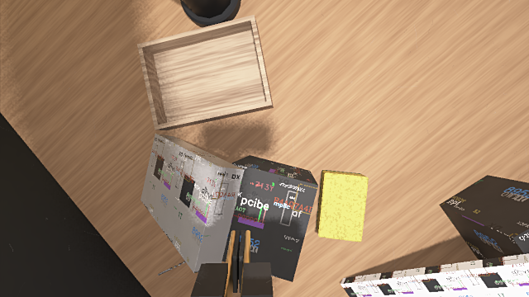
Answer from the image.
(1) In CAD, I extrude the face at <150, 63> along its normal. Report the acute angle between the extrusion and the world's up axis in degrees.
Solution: 89°
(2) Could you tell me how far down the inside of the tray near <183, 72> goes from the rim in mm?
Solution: 31 millimetres
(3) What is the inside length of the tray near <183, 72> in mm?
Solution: 163 millimetres
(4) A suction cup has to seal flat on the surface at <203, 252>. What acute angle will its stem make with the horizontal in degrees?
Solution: 46°
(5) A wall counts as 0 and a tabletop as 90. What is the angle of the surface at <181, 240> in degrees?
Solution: 46°
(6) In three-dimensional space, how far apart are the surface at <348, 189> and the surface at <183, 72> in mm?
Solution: 302 millimetres
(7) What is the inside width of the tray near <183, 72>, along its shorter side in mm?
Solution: 114 millimetres
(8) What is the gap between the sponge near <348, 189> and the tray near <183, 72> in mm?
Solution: 120 millimetres
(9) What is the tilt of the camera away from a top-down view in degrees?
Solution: 6°
